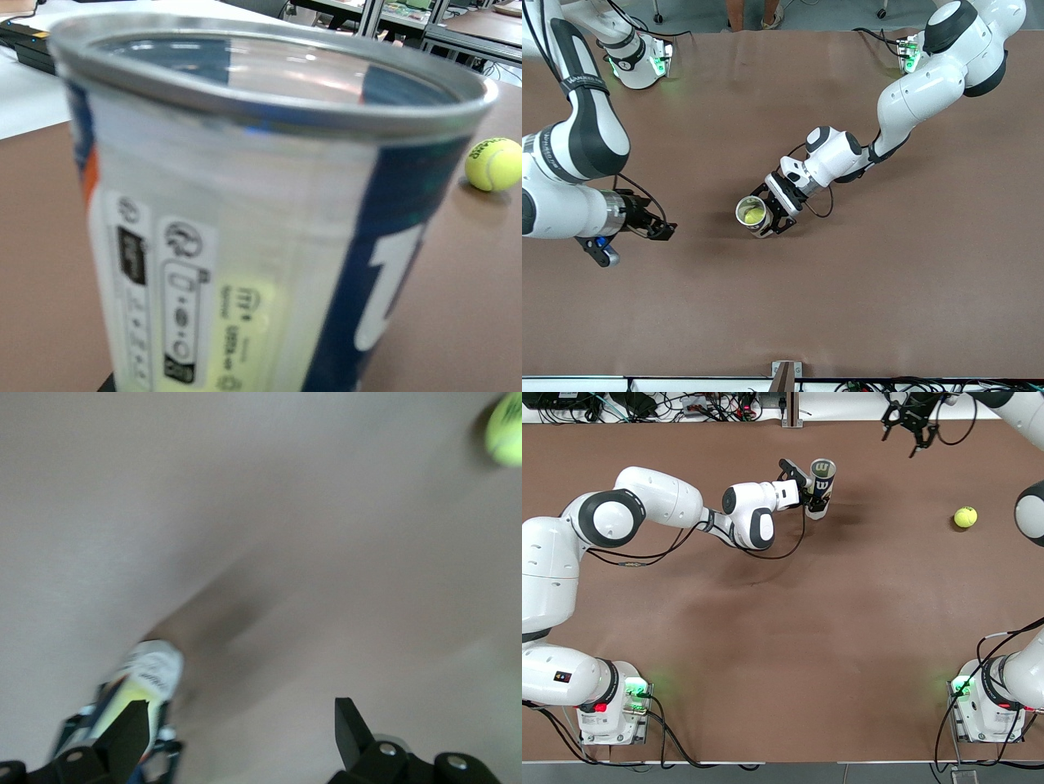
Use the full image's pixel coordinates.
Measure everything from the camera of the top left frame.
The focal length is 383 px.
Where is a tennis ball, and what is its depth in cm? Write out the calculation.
Position in the image: (497, 164)
Edge pixels: (493, 138), (498, 191)
Apparent span = sqrt((498 - 493)**2 + (191 - 138)**2) = 53 px
Physical span ~ 6.8 cm
Distance from the camera = focal length * physical span / apparent span = 383 * 6.8 / 53 = 49.1 cm
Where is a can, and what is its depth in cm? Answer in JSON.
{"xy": [261, 256], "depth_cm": 7.2}
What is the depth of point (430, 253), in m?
0.384
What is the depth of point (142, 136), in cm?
6.5
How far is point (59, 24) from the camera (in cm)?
9.2
